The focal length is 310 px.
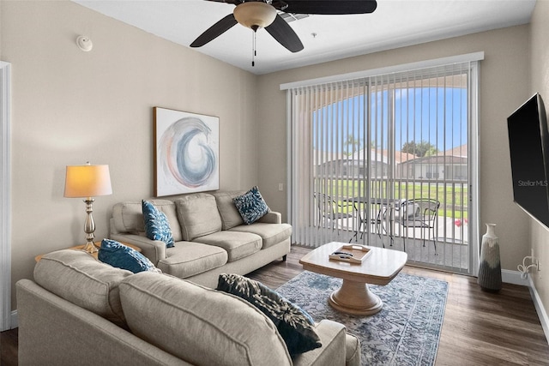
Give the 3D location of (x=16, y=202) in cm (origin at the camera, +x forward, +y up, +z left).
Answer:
(259, -16, 212)

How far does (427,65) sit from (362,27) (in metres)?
1.00

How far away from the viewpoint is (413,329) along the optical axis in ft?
8.21

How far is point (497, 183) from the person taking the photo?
3.54 meters

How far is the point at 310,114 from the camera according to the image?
485cm

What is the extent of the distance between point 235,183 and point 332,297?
8.42 feet

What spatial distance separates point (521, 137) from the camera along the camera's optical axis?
234 centimetres

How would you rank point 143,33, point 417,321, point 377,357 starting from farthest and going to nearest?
1. point 143,33
2. point 417,321
3. point 377,357

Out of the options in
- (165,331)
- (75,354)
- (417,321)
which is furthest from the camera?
(417,321)

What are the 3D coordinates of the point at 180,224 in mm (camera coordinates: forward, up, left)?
(3590, -470, 1072)

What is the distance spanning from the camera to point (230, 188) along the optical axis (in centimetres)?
488

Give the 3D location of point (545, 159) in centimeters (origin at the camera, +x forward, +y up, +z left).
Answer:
(190, 15, -164)

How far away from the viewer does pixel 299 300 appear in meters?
3.04

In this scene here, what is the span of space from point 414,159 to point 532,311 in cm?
193

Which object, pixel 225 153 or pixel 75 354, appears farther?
pixel 225 153

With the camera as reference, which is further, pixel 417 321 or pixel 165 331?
pixel 417 321

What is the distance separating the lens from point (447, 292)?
322 centimetres

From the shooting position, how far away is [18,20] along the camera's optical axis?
2.57 m

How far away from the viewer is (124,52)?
3369 millimetres

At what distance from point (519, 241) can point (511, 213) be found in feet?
1.05

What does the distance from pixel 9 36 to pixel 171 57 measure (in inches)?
65.3

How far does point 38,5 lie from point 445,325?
4362mm

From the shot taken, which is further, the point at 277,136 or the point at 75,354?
the point at 277,136
